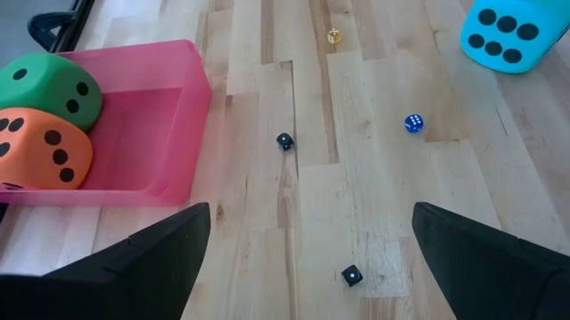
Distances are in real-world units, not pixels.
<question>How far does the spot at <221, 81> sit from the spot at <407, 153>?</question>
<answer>Around 247 mm, point to point.</answer>
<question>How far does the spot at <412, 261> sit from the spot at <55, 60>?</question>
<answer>Around 443 mm, point to point.</answer>
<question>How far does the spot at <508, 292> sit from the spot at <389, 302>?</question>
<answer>Around 193 mm, point to point.</answer>
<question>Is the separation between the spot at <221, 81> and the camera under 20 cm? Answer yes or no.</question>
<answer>no</answer>
